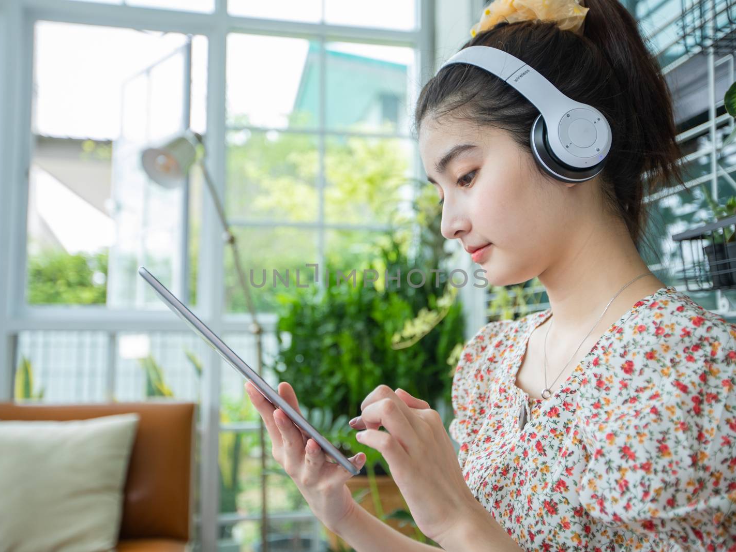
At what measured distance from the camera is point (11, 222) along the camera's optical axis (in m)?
2.70

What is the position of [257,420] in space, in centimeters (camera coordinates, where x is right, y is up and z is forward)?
(-49, -64, 281)

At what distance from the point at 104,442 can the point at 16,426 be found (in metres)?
0.32

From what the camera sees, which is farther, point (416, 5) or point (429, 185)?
point (416, 5)

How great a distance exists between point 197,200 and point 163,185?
599mm

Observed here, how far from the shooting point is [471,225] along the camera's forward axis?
81cm

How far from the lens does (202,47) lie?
9.59 ft

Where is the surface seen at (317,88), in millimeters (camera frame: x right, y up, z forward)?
(-237, 878, 2990)

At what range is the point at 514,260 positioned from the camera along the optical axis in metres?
0.80

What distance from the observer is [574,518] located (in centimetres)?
72

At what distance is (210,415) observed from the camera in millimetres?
2737

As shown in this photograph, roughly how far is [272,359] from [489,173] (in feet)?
6.36

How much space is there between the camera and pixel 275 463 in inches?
106

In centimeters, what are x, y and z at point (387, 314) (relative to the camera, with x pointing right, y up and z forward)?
(7, -15, 242)

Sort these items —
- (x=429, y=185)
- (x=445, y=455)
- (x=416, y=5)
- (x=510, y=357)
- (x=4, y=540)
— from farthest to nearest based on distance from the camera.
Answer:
(x=416, y=5) → (x=429, y=185) → (x=4, y=540) → (x=510, y=357) → (x=445, y=455)

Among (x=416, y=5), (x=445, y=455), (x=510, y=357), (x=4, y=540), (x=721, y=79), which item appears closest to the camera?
(x=445, y=455)

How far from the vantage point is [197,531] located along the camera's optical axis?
2.72 metres

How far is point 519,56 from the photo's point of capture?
0.84 metres

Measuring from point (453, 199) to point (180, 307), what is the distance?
0.37m

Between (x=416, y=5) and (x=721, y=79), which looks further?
(x=416, y=5)

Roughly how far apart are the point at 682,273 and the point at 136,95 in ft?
8.30

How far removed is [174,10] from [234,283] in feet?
4.11

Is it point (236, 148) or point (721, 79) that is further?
point (236, 148)
